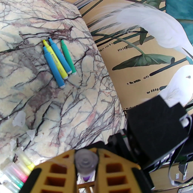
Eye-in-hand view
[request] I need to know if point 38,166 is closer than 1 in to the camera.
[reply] Nope
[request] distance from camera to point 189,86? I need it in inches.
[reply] 22.0 in
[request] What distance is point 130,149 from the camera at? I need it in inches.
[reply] 5.0 in
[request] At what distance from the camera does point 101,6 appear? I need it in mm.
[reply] 553 mm
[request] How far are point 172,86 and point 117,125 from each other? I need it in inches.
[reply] 14.9 in
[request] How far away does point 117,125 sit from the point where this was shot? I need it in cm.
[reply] 57.7 cm
